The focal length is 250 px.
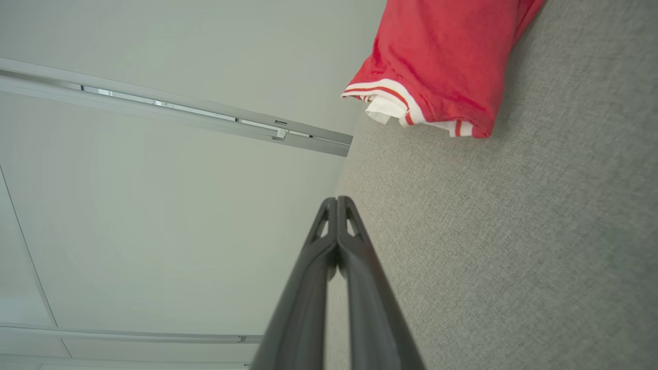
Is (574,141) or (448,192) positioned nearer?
(574,141)

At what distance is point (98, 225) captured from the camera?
81.9cm

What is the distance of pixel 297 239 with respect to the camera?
0.951 m

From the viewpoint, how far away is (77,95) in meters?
0.638

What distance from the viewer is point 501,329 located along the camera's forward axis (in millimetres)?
153

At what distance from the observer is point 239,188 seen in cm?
83.2

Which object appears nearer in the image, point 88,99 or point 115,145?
point 88,99

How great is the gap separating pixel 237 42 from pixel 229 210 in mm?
519

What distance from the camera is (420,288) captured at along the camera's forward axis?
0.223 m

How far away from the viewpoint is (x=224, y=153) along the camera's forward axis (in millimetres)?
772

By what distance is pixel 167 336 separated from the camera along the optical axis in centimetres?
110.3

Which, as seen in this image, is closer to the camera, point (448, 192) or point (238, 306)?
point (448, 192)

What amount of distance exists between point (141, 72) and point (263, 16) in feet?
1.159

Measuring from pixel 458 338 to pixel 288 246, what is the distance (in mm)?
837

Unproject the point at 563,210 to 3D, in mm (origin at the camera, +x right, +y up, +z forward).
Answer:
(128, -15, 133)

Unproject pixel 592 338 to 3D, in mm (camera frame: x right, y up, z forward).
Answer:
(128, -75, 113)

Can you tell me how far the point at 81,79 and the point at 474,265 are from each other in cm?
92.6
